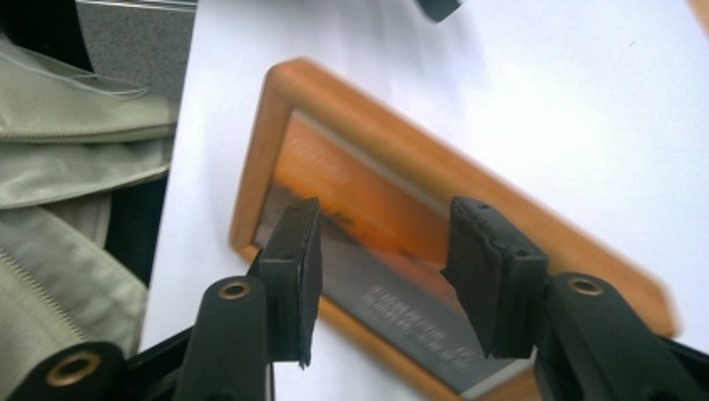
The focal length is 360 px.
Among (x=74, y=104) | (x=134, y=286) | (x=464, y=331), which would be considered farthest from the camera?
(x=74, y=104)

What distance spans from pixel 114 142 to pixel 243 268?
6.37 inches

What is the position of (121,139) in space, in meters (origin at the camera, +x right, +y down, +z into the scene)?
(-0.178, -0.046, 0.276)

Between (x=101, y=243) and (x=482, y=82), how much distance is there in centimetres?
32.1

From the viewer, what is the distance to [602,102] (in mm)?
317

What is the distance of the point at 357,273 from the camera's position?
6.99 inches

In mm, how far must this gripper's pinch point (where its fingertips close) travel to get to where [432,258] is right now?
44

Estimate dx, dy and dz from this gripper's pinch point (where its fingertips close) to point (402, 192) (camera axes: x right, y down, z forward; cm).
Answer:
(0.9, -0.9, 2.2)

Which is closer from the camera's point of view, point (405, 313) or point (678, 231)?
point (405, 313)

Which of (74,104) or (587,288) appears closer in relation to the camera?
(587,288)

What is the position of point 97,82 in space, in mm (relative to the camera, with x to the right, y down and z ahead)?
(-231, -106, 325)

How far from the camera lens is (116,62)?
46.77 inches

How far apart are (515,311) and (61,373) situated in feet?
0.26

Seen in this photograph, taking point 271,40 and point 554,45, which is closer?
point 271,40

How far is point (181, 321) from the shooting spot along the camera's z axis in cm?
20.3

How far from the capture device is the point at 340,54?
298 mm

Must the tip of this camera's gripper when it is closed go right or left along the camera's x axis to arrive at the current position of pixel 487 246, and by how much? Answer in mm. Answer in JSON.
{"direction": "right", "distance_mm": 20}

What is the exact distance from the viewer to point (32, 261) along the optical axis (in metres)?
0.20

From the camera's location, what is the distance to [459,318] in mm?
162

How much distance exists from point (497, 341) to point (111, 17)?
5.254 feet

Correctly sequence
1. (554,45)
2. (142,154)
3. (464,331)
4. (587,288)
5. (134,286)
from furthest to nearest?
(554,45)
(142,154)
(134,286)
(464,331)
(587,288)

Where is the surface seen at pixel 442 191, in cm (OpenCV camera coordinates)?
(2.8, -0.3, 11.7)

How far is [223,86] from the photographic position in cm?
27.1

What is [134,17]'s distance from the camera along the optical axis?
4.131 ft

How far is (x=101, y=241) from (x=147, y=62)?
1.18 meters

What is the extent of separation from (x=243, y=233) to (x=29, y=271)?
0.12 metres

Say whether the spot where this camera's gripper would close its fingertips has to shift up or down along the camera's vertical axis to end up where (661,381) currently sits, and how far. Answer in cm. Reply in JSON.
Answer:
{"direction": "down", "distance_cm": 1.7}
